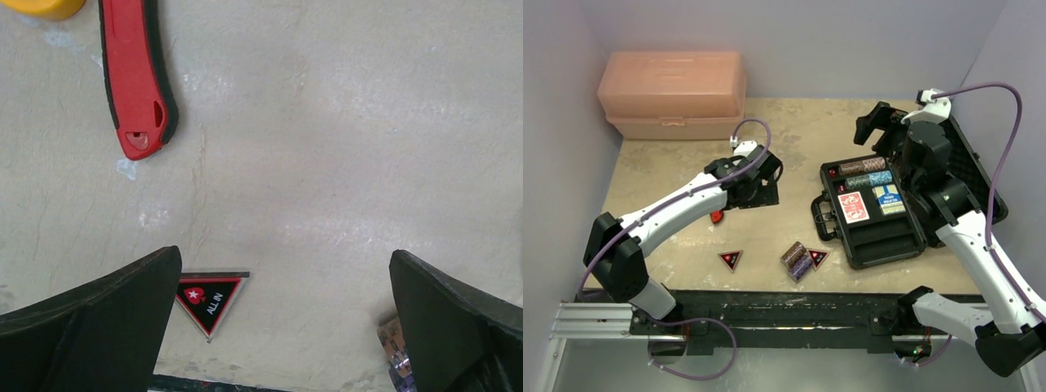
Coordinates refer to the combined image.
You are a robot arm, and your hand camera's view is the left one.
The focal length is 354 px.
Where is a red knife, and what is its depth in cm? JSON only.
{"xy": [135, 82], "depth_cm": 21.5}
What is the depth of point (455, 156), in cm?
25.5
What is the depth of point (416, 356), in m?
0.114
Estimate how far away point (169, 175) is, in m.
0.254
